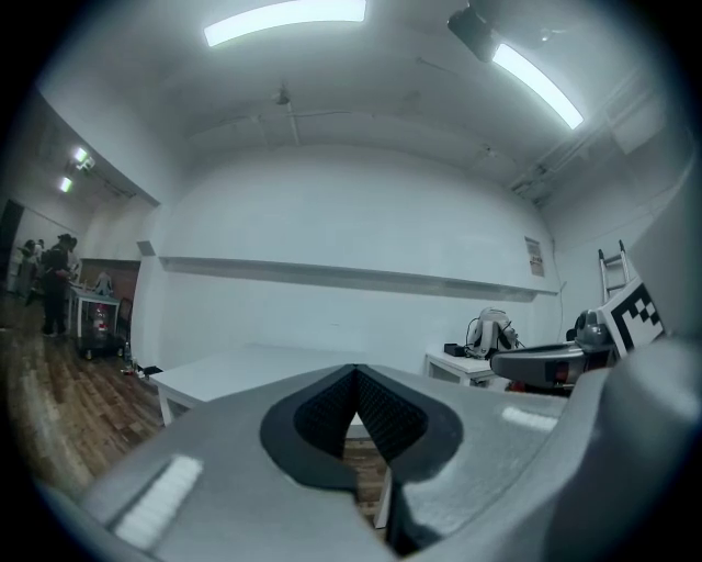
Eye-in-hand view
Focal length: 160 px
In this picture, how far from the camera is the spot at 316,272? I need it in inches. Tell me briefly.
The spot at 316,272 sits 56.3 in from the camera.
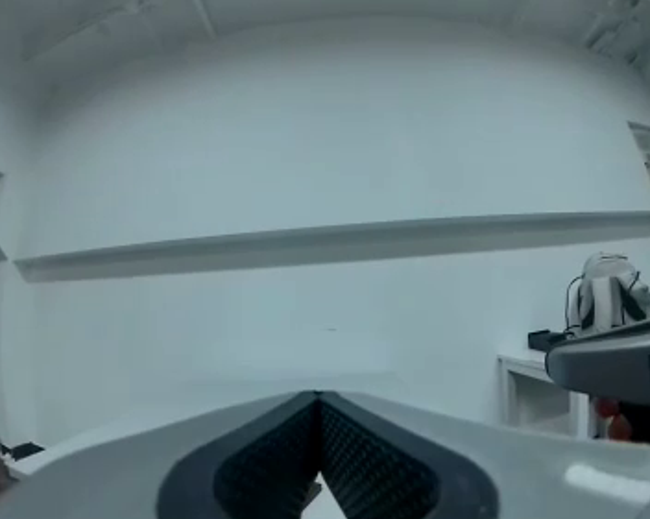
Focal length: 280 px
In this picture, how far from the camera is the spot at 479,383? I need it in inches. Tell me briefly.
The spot at 479,383 sits 48.7 in from the camera.
